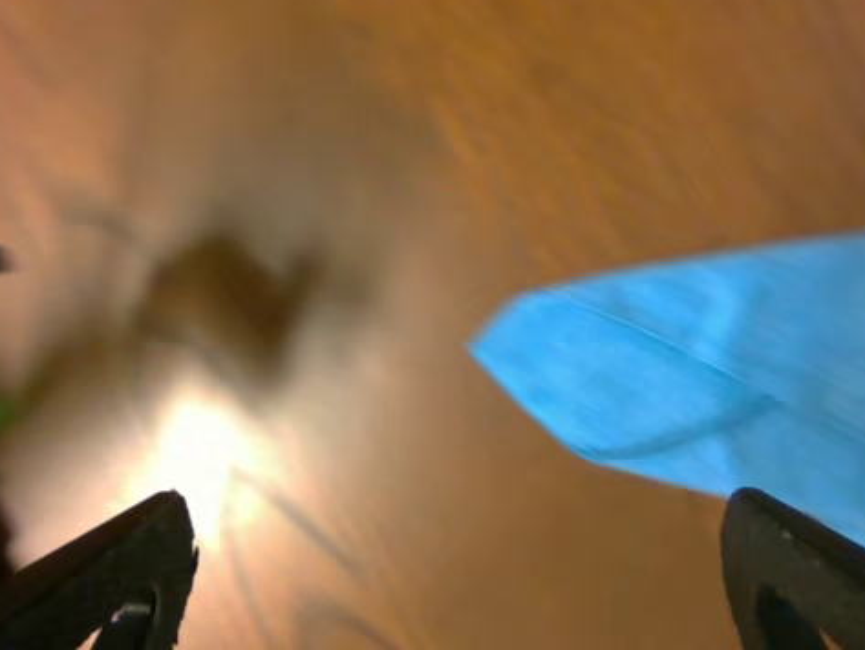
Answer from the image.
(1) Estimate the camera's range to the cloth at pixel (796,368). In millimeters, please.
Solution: About 326 mm.
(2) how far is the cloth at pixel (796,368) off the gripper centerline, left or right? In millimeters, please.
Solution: 191 mm right.
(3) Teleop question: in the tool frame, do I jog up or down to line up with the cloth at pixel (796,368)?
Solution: Down.
